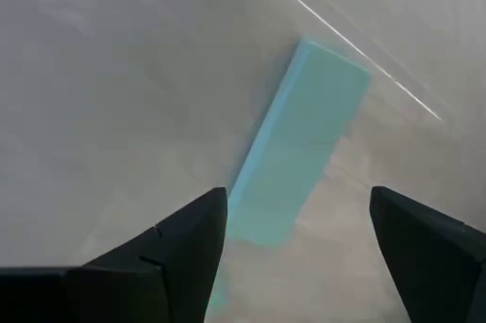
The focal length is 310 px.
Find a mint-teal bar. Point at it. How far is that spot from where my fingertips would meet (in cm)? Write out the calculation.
Where the fingertips would meet: at (307, 203), depth ≈ 10.9 cm
Mint-teal bar: at (298, 144), depth ≈ 14.5 cm
Ahead = object depth - fingertip depth = 14.5 - 10.9 = 3.6 cm
Right of the fingertips ≈ -0.1 cm
Down from the fingertips ≈ -2.2 cm
Total distance = sqrt(ahead^2 + right^2 + down^2) = sqrt(3.6^2 + (-0.1)^2 + (-2.2)^2) = 4.2 cm
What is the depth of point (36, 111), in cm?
12.1
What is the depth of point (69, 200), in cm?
13.9
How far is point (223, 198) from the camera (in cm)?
10.0
